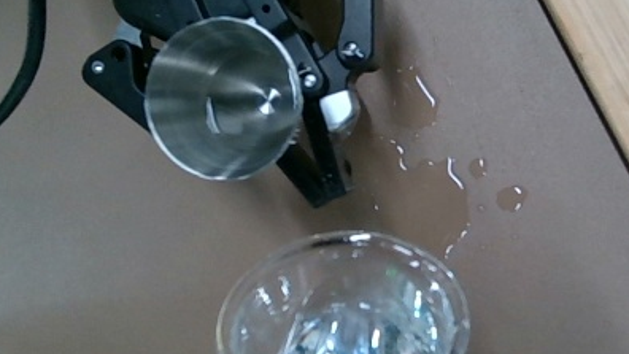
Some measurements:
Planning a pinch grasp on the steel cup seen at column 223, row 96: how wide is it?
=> Around 4.4 cm, I'd say.
